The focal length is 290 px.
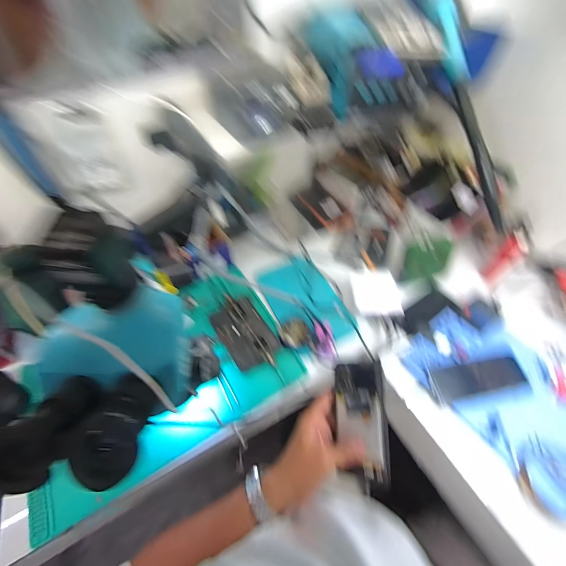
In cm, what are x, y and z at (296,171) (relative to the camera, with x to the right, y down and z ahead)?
(3.1, -26.3, 67.4)

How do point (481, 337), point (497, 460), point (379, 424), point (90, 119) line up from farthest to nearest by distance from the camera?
point (481, 337), point (90, 119), point (497, 460), point (379, 424)

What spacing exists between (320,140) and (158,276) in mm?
517

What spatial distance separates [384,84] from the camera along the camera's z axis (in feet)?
1.46

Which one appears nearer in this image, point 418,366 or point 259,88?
point 259,88

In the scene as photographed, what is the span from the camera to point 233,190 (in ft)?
2.12

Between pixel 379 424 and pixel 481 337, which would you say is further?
pixel 481 337

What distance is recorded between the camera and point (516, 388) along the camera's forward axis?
49.8cm

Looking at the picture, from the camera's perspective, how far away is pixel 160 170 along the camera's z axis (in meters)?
0.57

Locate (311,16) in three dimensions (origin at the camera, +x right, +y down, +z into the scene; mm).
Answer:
(49, -454, 487)

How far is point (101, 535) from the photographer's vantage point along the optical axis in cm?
97.7

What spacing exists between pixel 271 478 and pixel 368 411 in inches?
6.18

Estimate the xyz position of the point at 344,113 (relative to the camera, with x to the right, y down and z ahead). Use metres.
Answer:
(0.100, -0.277, 0.467)

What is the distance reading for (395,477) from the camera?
2.287ft

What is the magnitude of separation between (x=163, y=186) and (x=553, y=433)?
0.83 m

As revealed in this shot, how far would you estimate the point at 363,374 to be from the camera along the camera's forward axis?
1.549 feet

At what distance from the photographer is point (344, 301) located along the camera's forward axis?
1.967ft

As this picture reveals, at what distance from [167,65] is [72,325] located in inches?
20.72

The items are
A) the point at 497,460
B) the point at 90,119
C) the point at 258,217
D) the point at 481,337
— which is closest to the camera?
the point at 497,460

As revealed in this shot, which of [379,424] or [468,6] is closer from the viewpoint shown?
[379,424]

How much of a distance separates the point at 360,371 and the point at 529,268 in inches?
17.71

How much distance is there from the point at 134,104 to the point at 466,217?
691mm

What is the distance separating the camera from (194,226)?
445mm
